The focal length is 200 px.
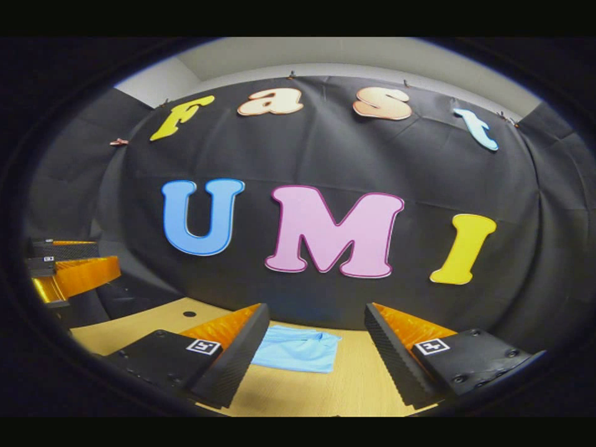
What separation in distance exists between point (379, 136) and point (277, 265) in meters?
0.530

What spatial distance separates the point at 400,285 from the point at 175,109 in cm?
113.5

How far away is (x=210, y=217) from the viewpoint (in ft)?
2.001

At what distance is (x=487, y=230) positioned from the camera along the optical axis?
1.430 feet

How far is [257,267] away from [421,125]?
2.384 feet

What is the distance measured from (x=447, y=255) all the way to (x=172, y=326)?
3.264 ft

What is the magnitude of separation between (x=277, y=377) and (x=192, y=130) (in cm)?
94.1

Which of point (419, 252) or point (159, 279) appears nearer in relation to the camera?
point (419, 252)

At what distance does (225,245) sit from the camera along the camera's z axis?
60.9cm

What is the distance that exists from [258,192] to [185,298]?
66.8 cm

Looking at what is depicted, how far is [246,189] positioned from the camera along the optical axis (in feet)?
1.906

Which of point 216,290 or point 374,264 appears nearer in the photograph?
point 374,264

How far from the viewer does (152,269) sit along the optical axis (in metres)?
0.673

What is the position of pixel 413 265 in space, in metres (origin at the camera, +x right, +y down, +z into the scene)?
(0.343, 0.143, 0.510)

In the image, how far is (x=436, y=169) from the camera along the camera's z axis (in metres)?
0.459

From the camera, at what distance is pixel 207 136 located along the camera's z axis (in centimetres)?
60.1

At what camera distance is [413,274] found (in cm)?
51.3

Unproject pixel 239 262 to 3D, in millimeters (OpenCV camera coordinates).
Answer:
(-191, 140, 608)

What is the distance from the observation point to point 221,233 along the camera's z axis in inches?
23.85

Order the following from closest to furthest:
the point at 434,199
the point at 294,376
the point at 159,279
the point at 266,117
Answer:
1. the point at 294,376
2. the point at 434,199
3. the point at 266,117
4. the point at 159,279

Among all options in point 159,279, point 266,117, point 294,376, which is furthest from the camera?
point 159,279

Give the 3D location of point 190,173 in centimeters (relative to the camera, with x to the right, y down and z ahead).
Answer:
(-38.1, -19.8, 60.2)

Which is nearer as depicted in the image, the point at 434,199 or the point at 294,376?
the point at 294,376
